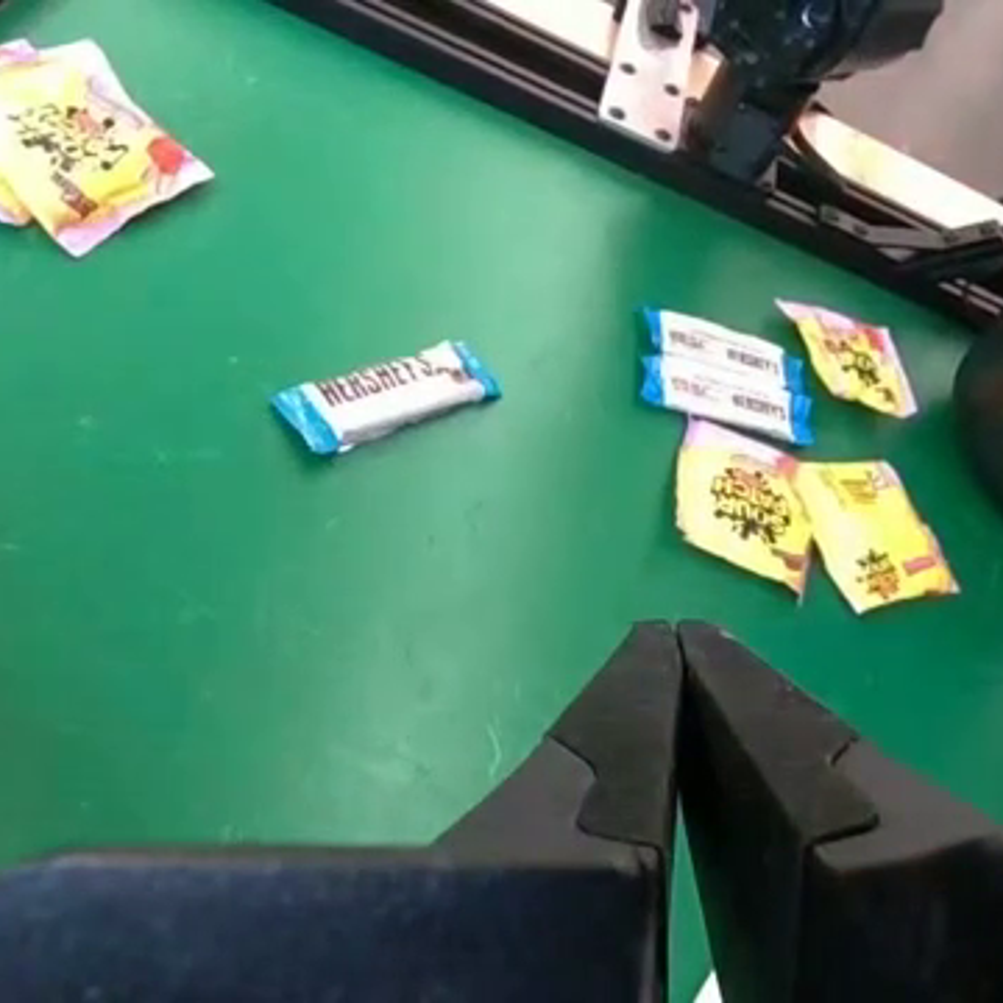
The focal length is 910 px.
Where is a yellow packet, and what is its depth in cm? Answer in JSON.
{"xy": [739, 514], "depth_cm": 40.7}
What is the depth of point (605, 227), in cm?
49.7
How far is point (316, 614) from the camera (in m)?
0.315
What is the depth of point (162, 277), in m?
0.367
